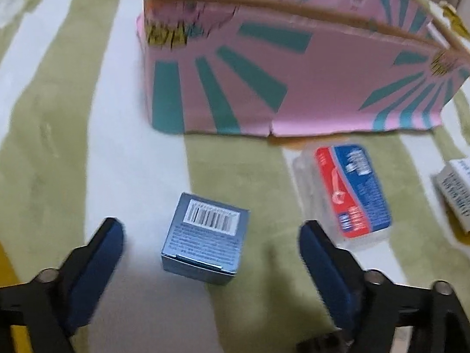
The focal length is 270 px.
Question: For my lab report, what is the width of the small blue barcode box @ (203, 243)? Round it. Answer in a sentence.
Answer: It measures about 0.04m.

Question: Of the small blue barcode box @ (203, 243) and the open box @ (281, 77), which is a longer way from the camera? Answer in a sentence.
Answer: I think the open box.

